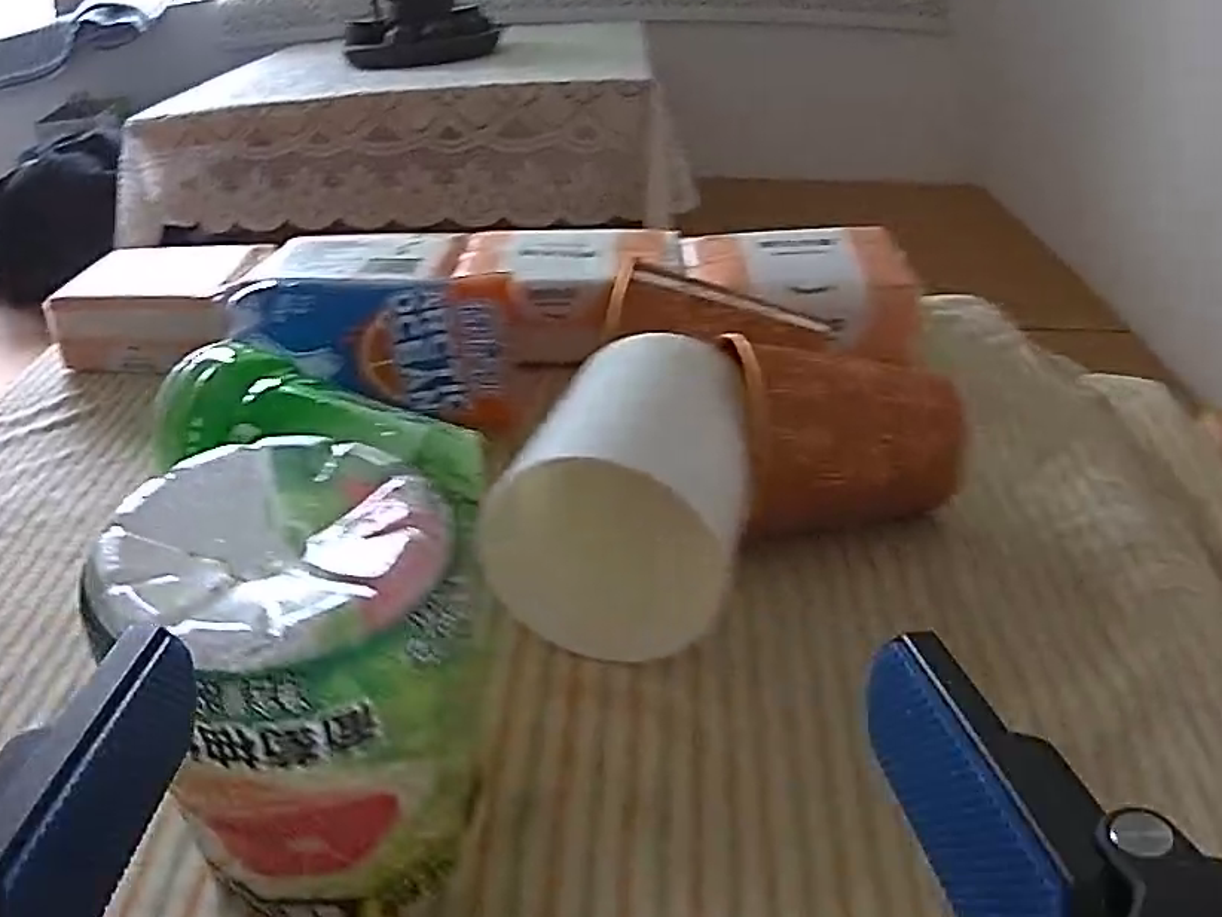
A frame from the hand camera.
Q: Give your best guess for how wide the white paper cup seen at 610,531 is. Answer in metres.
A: roughly 0.068 meters
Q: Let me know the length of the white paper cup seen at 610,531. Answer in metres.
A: I'd guess 0.109 meters.
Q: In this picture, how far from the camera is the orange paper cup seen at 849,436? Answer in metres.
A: Roughly 0.290 meters.
